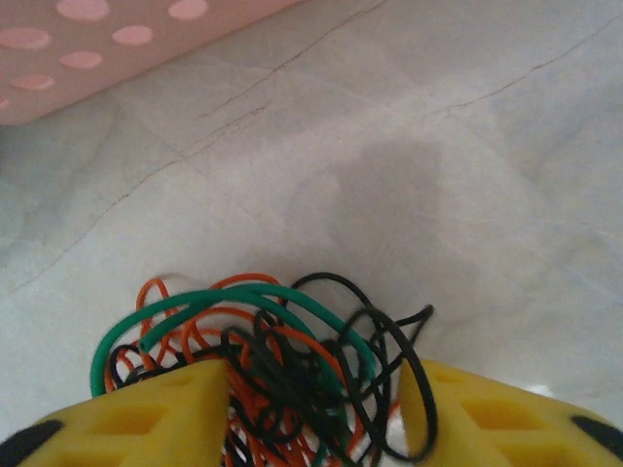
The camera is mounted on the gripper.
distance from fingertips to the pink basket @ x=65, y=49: 9.3 centimeters
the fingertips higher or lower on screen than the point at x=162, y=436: higher
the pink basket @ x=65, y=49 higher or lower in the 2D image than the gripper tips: higher
